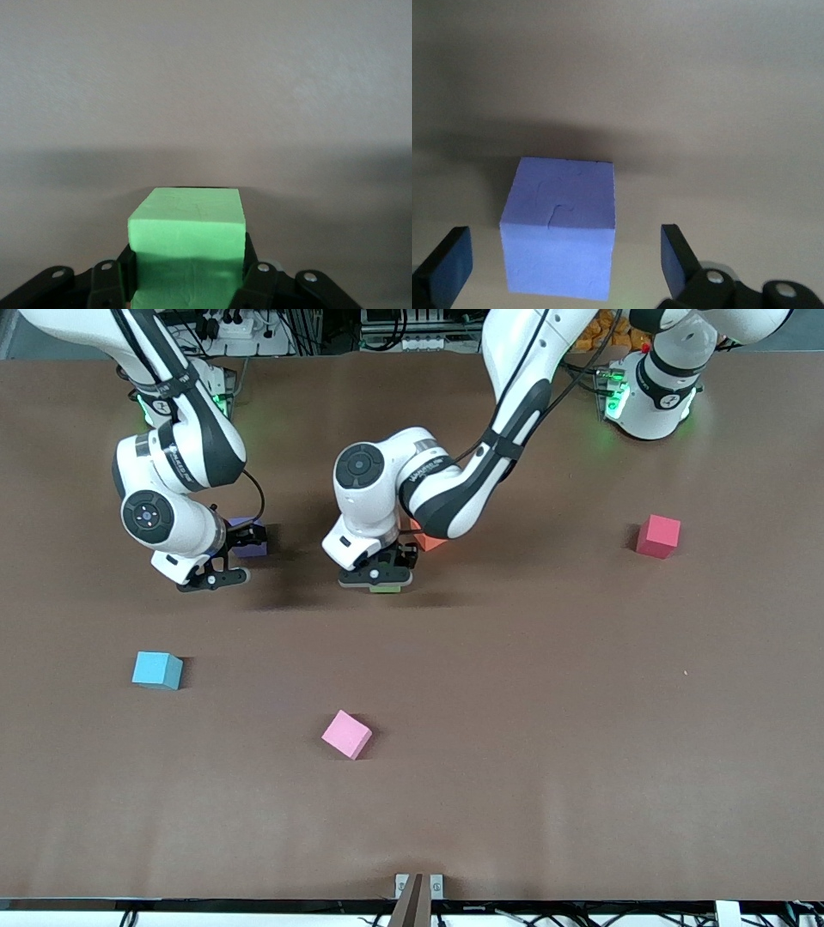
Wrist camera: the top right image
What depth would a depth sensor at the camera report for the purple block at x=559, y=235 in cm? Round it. 17
